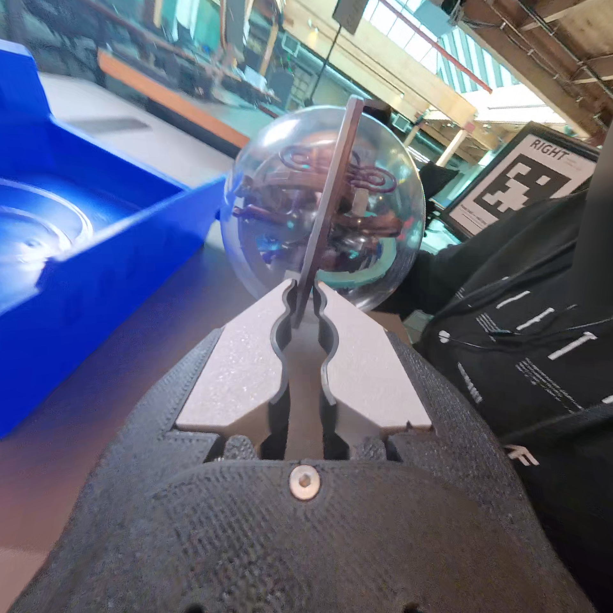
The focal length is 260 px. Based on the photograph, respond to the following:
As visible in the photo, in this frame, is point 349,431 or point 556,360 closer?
point 349,431

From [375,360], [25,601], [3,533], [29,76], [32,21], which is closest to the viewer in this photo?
[25,601]

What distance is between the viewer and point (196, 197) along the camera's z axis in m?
0.203

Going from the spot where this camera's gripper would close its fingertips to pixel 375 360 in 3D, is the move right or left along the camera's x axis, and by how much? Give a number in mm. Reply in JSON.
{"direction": "right", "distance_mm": 22}

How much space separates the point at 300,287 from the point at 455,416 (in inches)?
3.62

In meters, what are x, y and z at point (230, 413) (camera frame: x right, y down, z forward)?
(-0.020, 0.028, 0.067)

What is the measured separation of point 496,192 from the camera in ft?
2.430

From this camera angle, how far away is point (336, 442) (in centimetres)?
20.3

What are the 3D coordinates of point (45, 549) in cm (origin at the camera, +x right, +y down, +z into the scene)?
(-11.1, 10.3, 10.9)

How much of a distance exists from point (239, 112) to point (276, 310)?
3.962ft

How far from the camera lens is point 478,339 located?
1.031 feet

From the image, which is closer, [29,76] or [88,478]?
[88,478]

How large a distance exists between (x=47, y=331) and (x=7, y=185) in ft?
0.686

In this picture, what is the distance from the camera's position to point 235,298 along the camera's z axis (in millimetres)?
285

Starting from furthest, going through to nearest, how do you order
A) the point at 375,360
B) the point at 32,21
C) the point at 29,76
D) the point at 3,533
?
1. the point at 32,21
2. the point at 29,76
3. the point at 3,533
4. the point at 375,360

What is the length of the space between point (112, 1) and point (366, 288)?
636.8cm

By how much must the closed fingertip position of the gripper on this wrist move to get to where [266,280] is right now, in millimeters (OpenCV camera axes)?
(-25, -2, 9)

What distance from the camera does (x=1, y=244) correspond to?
19.8 cm

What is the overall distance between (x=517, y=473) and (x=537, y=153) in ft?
2.714

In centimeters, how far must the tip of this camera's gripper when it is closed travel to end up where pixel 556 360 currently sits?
27.3

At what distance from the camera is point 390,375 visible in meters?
0.078

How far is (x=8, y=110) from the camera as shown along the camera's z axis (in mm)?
241

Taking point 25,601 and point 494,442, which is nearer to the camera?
point 25,601

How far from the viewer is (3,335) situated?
0.089 metres

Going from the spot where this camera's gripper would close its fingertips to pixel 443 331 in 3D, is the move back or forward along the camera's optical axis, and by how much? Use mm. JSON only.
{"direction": "forward", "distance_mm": 201}

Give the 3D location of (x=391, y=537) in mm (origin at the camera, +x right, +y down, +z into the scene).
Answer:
(14, 39, 43)

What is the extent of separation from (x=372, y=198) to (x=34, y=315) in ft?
0.552
